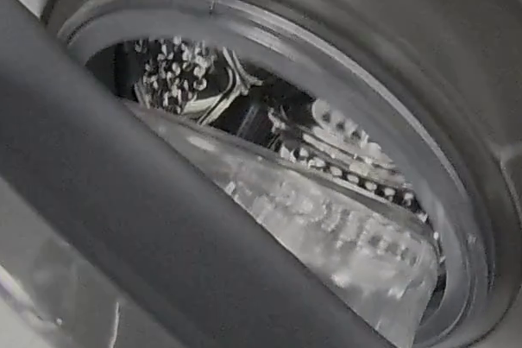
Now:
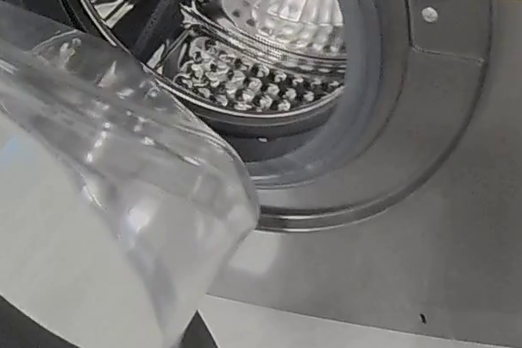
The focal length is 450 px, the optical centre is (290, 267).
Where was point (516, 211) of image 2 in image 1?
out of view
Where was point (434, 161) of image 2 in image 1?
out of view
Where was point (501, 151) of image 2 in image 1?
out of view
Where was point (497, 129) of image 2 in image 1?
out of view
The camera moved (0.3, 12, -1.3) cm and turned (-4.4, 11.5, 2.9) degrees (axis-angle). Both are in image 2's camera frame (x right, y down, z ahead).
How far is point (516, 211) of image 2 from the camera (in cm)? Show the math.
Same point in image 1: out of view, so can't triangulate
Depth ≈ 32.1 cm
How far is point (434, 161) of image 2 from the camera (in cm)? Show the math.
Same point in image 1: out of view, so can't triangulate
Depth ≈ 31.6 cm
